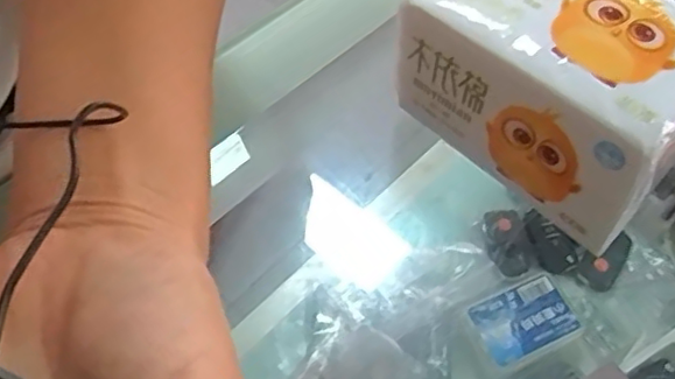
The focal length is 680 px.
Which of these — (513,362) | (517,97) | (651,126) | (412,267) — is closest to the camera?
(651,126)

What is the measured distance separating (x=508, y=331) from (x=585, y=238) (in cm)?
29.7

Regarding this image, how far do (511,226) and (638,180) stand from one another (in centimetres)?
39.7

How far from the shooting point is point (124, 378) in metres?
0.143

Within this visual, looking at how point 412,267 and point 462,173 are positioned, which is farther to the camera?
point 462,173

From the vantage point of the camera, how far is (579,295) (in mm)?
591

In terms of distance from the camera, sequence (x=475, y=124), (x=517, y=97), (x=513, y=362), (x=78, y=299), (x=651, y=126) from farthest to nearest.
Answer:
(x=513, y=362) > (x=475, y=124) > (x=517, y=97) > (x=651, y=126) > (x=78, y=299)

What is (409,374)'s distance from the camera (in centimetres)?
52.7

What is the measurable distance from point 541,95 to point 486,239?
39.9 centimetres

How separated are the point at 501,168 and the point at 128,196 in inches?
6.28

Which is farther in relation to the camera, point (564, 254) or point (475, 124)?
point (564, 254)

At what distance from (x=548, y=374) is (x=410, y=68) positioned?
35.2 centimetres

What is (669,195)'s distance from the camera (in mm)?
599

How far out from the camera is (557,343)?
55.3 centimetres

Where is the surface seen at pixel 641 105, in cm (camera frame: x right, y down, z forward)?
(10.8, -3.0, 23.2)

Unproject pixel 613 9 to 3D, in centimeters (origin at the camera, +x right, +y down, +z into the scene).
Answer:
(10.8, -7.0, 25.4)

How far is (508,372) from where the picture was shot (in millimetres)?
548

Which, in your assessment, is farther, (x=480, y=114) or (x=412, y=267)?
(x=412, y=267)

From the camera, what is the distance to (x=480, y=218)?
642mm

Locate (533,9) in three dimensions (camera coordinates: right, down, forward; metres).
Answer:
(0.077, -0.070, 0.258)

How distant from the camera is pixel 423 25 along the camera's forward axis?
267 mm

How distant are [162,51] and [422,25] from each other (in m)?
0.103

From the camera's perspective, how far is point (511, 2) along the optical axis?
26.2 centimetres
